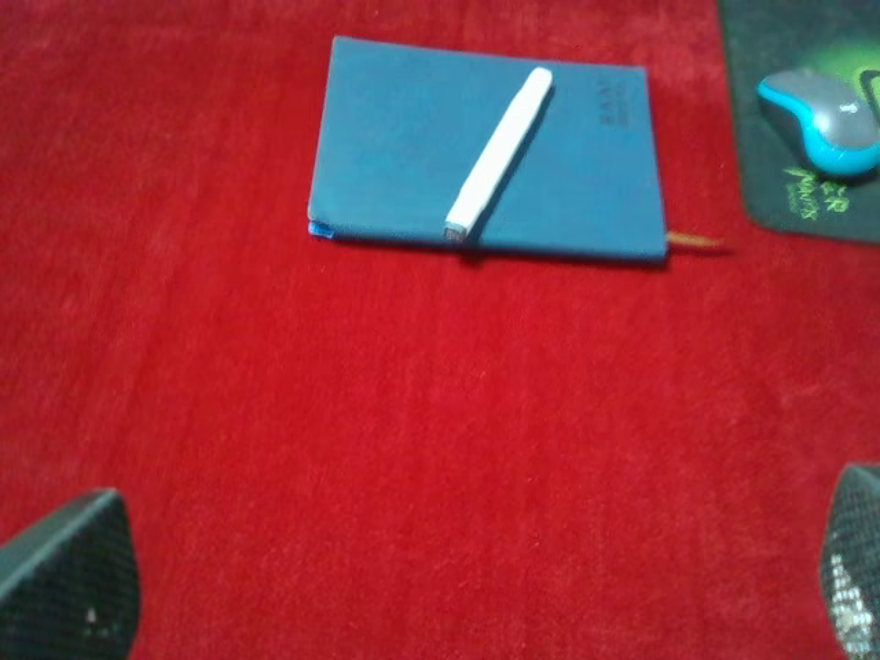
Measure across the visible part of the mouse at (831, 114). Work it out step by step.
Real span: about 4.8 cm
Edge pixels: (801, 138), (858, 94)
Span in pixels = sqrt((858 - 801)^2 + (138 - 94)^2) = 72 px
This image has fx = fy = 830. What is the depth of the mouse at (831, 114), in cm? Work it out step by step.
Depth = focal length * real span / span in pixels = 830 * 4.8 / 72 = 55.3 cm
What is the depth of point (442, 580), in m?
0.389
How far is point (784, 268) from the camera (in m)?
0.510
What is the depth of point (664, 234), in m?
0.498
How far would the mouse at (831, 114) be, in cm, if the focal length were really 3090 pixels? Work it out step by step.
Depth = focal length * real span / span in pixels = 3090 * 4.8 / 72 = 206.0 cm
